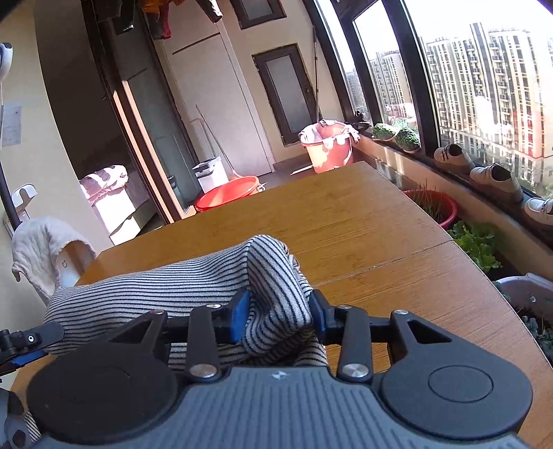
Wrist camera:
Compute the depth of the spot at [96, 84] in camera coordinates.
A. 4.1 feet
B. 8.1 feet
A
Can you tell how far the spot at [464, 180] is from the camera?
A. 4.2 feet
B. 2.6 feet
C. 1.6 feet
B
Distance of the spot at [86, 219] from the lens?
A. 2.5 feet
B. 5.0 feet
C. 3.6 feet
A
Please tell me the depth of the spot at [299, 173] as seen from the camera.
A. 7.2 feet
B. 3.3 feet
A
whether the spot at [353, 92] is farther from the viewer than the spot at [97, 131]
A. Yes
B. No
A
